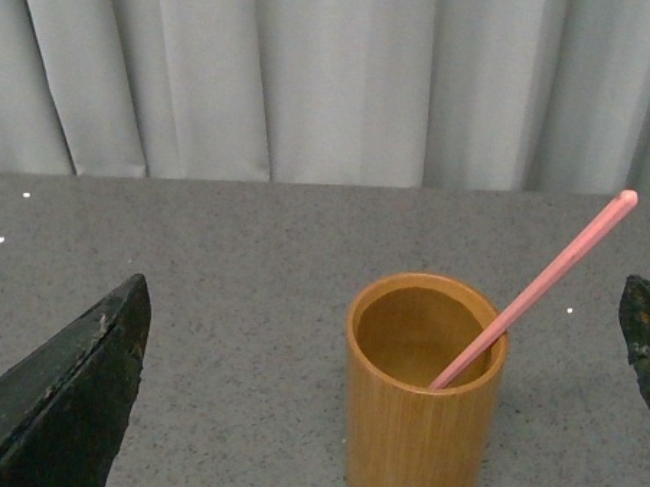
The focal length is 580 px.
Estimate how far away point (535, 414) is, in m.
0.39
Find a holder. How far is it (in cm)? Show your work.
Location: (423, 407)
Endpoints: (348, 386), (499, 386)
Apparent size = 499 - 348 = 151 px
Physical size ≈ 7.5 cm
Depth = focal length × physical size / apparent size = 580 × 7.5 / 151 = 28.8 cm
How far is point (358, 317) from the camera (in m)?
0.30
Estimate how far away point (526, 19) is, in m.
0.54
